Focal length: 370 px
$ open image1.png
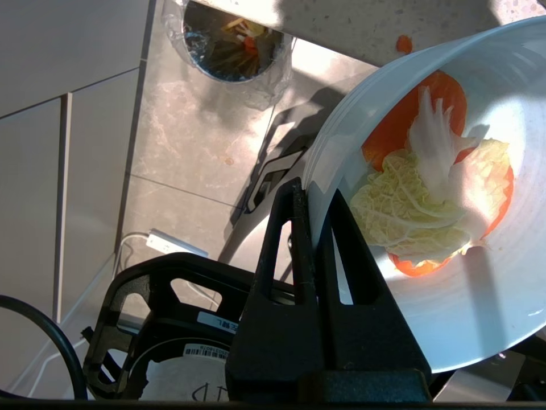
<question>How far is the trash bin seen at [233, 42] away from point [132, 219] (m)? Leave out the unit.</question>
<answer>0.74</answer>
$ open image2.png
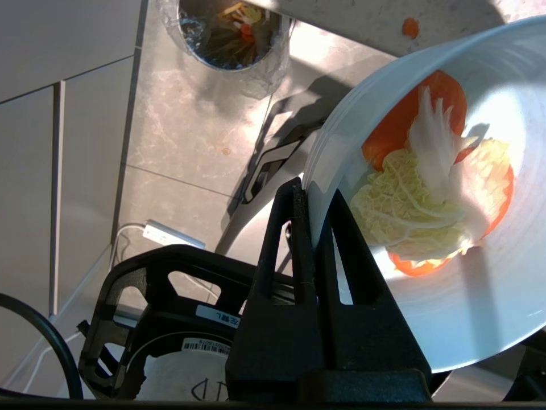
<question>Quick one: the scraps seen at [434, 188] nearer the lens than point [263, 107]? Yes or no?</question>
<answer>yes</answer>
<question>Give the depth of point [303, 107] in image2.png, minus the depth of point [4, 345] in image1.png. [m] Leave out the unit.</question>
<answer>0.33</answer>
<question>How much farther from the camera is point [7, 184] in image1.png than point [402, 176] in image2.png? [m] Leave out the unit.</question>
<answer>0.35</answer>
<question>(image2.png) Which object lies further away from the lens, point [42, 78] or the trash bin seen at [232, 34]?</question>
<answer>trash bin seen at [232, 34]</answer>
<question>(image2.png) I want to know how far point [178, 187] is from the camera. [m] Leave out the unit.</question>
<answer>1.18</answer>
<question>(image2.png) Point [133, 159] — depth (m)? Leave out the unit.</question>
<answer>1.14</answer>
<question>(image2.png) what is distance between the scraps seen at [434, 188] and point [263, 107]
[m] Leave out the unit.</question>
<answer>0.89</answer>
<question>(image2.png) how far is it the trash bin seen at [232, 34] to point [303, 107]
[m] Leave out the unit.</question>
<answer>0.32</answer>
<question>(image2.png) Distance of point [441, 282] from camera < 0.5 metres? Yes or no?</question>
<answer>yes</answer>
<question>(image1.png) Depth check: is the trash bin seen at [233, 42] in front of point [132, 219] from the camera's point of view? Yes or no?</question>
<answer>yes</answer>
